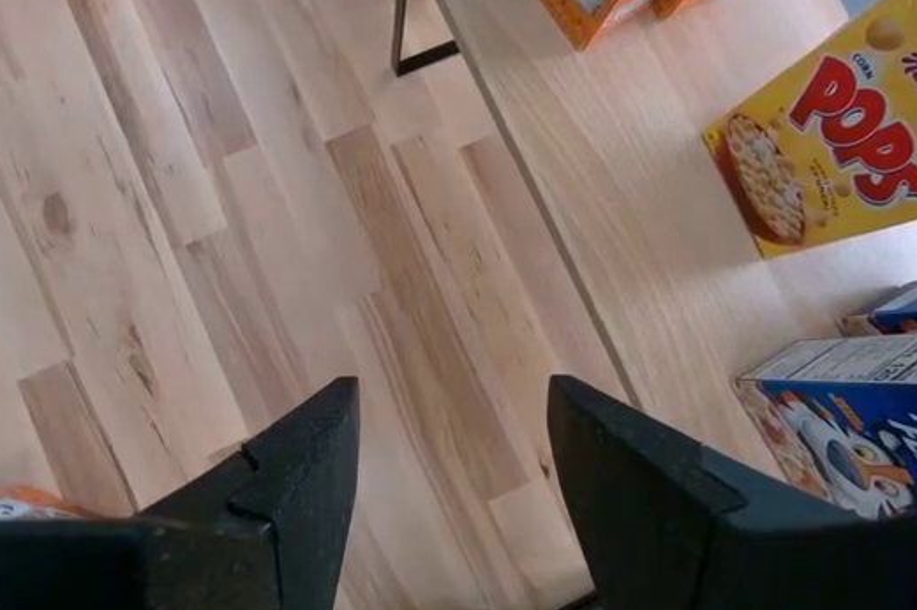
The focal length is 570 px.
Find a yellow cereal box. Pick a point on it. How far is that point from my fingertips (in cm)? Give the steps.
Where the fingertips would meet: pixel (462, 397), depth ~ 10.9 cm
Yellow cereal box: pixel (838, 147), depth ~ 21.9 cm
Forward = object depth - fingertip depth = 21.9 - 10.9 = 11.0 cm
Right of the fingertips ~ 15.6 cm
Down from the fingertips ~ -7.8 cm
Total distance = sqrt(forward**2 + right**2 + down**2) = sqrt(11.0**2 + 15.6**2 + (-7.8)**2) = 20.6 cm
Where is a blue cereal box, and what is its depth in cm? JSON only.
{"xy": [849, 399], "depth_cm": 20.8}
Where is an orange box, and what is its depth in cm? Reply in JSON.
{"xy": [591, 7], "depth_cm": 26.0}
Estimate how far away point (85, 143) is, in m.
0.42
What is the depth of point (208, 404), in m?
0.40
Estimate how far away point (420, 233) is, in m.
0.42
